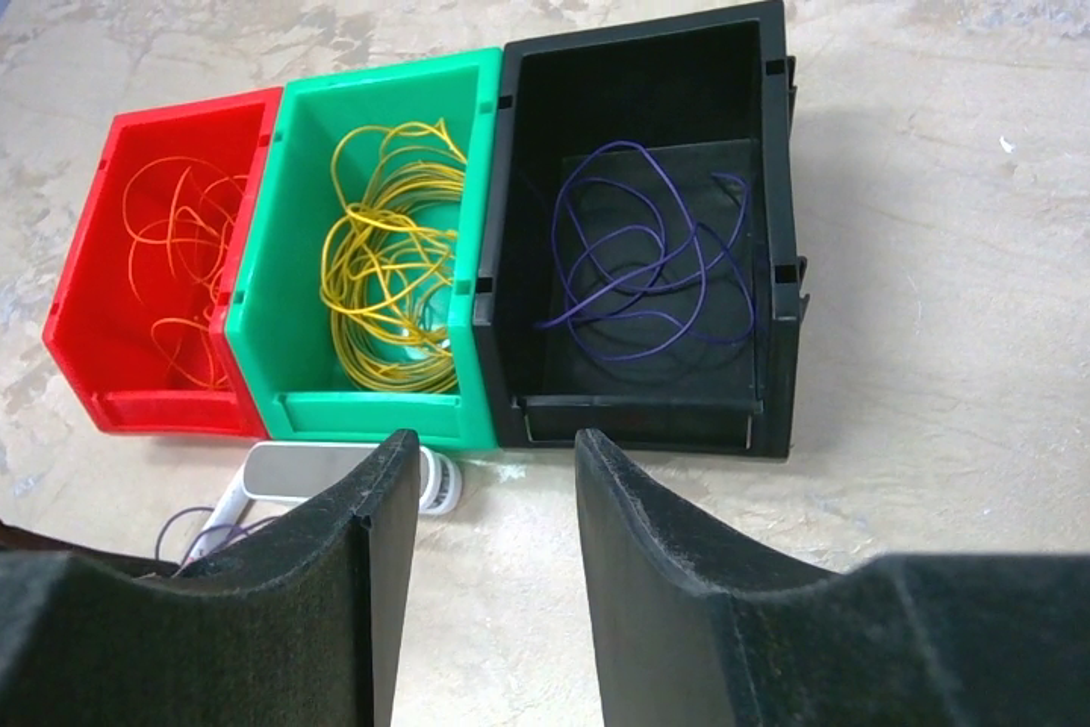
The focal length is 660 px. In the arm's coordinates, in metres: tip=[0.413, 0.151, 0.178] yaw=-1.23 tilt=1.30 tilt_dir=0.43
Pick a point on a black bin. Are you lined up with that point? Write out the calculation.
Black bin: at (675, 84)
Where the gripper would land if lowered straight down: (618, 539)
Offset right in the image ≈ 0.051 m
Offset up in the image ≈ 0.195 m
Image right, in the arm's axes = (cos(yaw), sin(yaw)) = (cos(-1.23), sin(-1.23)) = (0.334, -0.942)
Image up, in the arm's axes = (-sin(yaw), cos(yaw)) = (0.942, 0.334)
Move = offset right * image right + offset up * image up = 0.051 * (0.334, -0.942) + 0.195 * (0.942, 0.334) = (0.201, 0.017) m
Goal = tip + move = (0.413, 0.151) + (0.201, 0.017) = (0.614, 0.168) m
Length of the move = sqrt(0.201^2 + 0.017^2) = 0.202 m
Lined up (within 0.02 m)? 0.202 >= 0.02, so no
